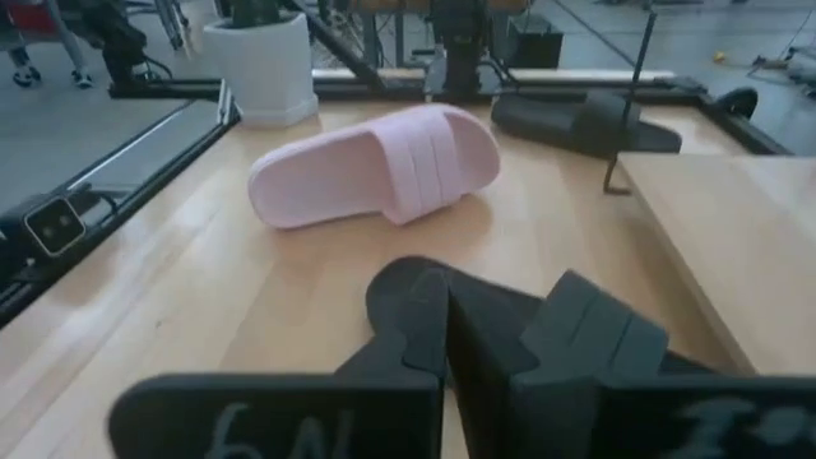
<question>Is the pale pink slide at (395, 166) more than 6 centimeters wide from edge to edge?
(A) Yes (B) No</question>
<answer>A</answer>
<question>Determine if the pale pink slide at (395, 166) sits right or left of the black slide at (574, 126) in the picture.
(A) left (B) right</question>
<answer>A</answer>
